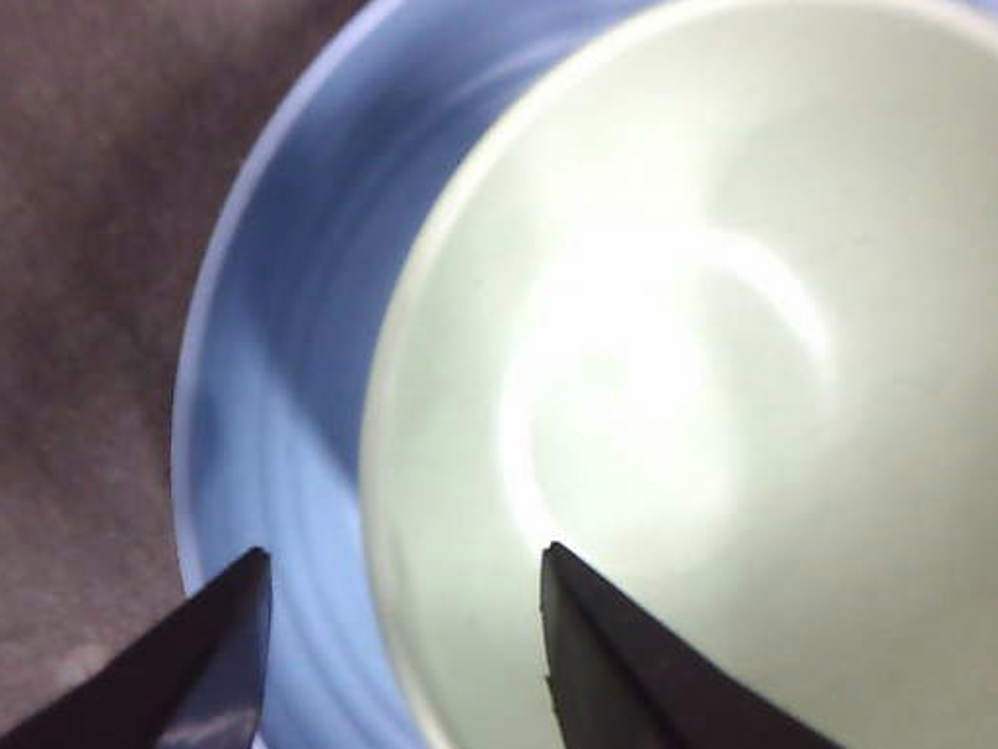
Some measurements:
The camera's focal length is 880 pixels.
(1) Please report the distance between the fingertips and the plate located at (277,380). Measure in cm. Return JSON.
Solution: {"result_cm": 4.9}
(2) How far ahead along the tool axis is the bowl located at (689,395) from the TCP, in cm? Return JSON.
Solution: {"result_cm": 6.2}
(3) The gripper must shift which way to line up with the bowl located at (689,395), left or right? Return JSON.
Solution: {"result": "right"}
